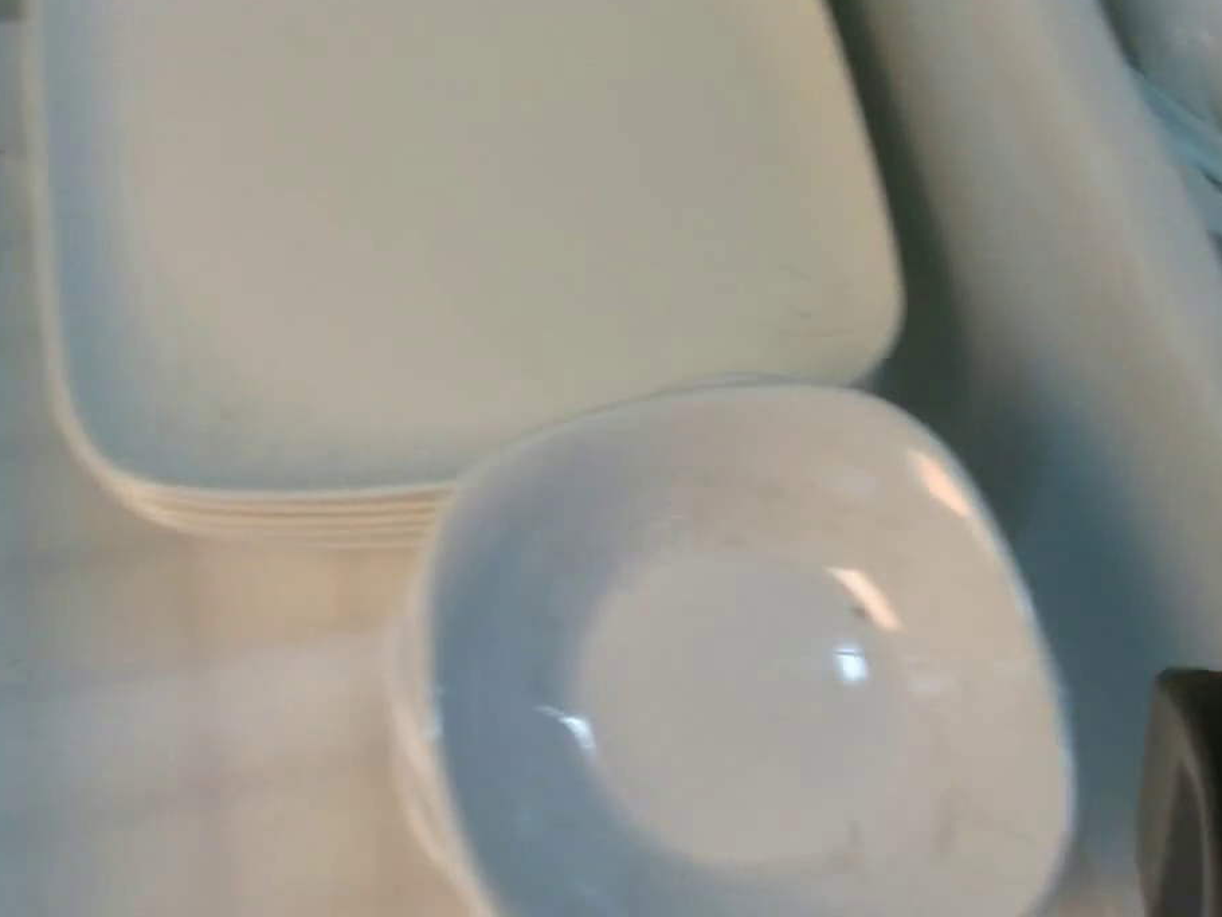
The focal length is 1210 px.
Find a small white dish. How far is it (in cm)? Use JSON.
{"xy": [728, 686], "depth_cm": 26.1}
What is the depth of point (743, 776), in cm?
25.5
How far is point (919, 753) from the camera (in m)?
0.26
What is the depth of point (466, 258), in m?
0.35
